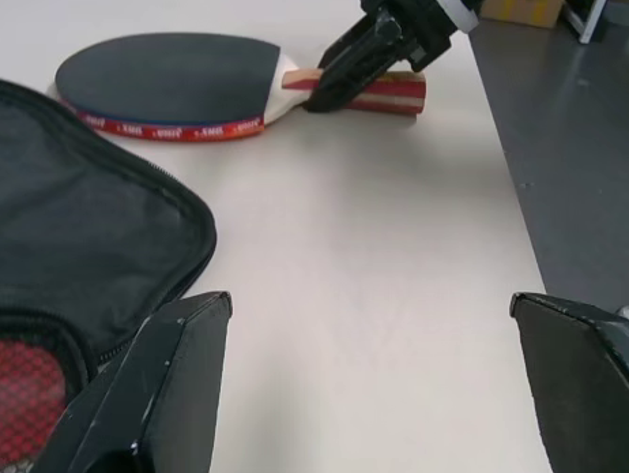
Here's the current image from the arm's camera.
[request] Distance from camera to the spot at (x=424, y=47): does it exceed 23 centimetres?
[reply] yes
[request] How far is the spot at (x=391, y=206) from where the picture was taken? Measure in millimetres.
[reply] 299 millimetres
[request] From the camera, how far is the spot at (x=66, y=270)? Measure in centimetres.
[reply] 23.8 centimetres
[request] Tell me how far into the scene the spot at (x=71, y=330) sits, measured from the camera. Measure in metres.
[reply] 0.198 metres
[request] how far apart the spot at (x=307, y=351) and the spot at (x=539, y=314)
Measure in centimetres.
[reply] 13.8 centimetres
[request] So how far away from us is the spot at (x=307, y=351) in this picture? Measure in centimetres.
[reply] 22.0 centimetres
